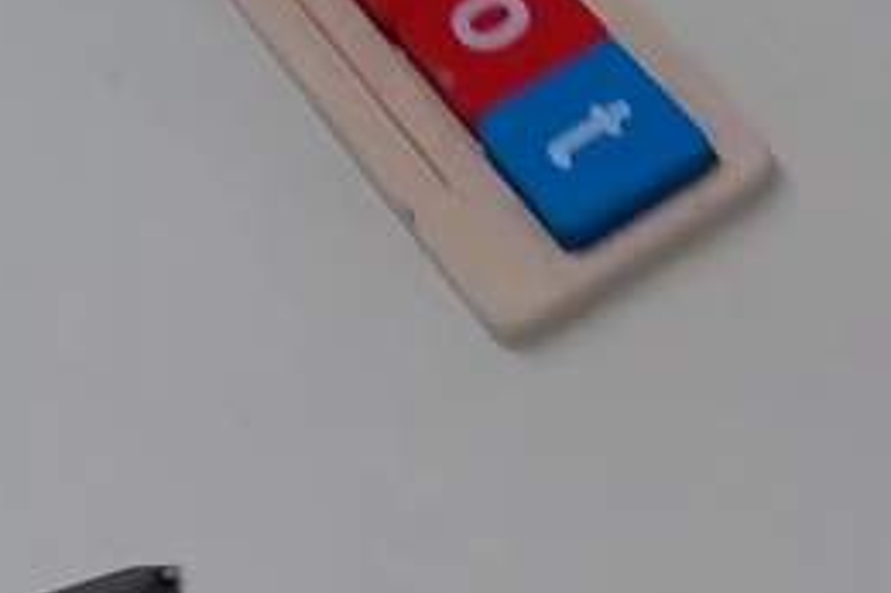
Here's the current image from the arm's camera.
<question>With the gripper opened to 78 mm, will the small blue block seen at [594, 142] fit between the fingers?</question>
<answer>yes</answer>
